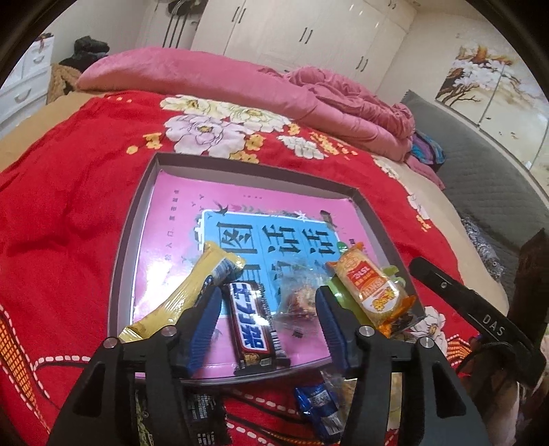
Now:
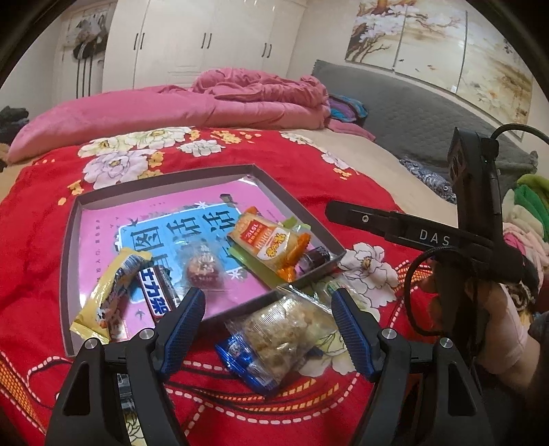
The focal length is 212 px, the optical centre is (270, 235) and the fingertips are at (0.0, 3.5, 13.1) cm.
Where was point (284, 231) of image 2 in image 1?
[394, 286]
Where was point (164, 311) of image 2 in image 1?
[257, 346]
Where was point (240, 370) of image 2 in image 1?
[315, 418]
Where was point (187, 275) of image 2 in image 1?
[289, 306]
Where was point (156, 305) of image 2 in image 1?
[249, 335]
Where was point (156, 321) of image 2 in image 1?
[244, 354]
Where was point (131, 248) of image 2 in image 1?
[216, 243]
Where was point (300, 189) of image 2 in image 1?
[391, 231]
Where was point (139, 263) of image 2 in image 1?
[229, 271]
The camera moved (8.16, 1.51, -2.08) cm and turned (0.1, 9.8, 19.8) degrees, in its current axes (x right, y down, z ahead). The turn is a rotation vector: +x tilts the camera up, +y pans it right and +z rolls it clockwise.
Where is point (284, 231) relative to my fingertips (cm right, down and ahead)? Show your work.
Match in image 1: (394, 286)
Lens distortion: too large to triangulate
Estimated depth ≈ 20.6 cm
Right of the camera = (x − centre x) × depth / focal length = (284 − 270) × 20.6 / 212 = 1.4 cm
Down from the camera = (y − centre y) × depth / focal length = (231 − 235) × 20.6 / 212 = -0.4 cm
Offset = (right, down, depth) − fingertips = (1.4, -0.4, 20.6) − (0.0, 3.5, 13.1) = (1.4, -3.9, 7.5) cm
Would the fingertips close on that exact spot? no
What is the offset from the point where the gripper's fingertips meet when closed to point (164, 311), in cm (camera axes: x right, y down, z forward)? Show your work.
Match in image 1: (257, 346)
Lens distortion: too large to triangulate
Estimated depth ≈ 14.9 cm
Right of the camera ≈ -8.6 cm
Down from the camera ≈ 6.2 cm
Offset = (right, down, depth) − fingertips = (-8.6, 6.2, 14.9) − (0.0, 3.5, 13.1) = (-8.6, 2.7, 1.8) cm
Would the fingertips close on that exact spot? no
